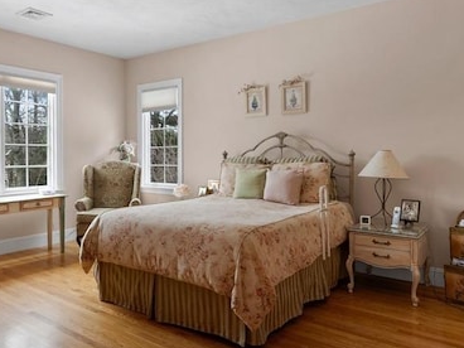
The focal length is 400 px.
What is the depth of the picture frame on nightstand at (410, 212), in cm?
349.0
